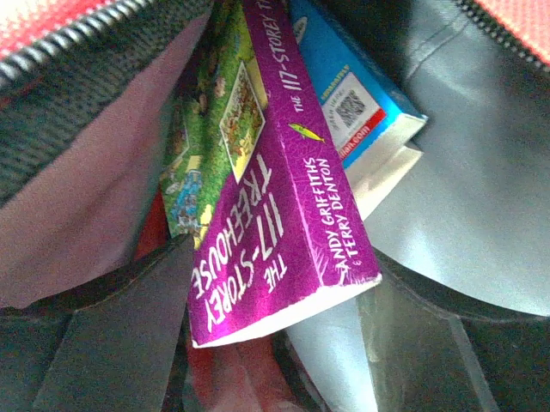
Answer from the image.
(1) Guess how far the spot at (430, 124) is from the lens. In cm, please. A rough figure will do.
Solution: 16 cm
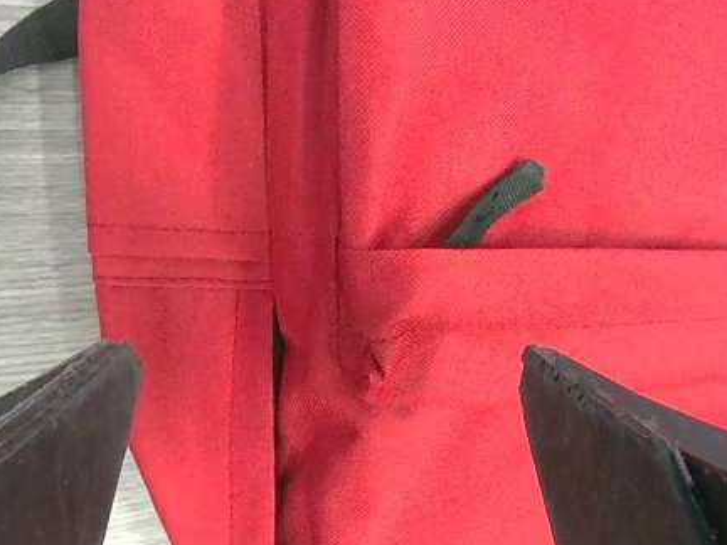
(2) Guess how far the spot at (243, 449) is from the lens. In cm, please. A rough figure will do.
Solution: 23 cm
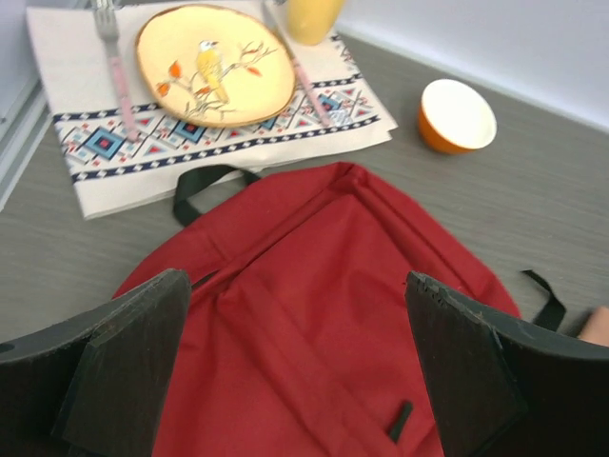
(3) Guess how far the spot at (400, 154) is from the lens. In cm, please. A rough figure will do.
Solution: 52 cm
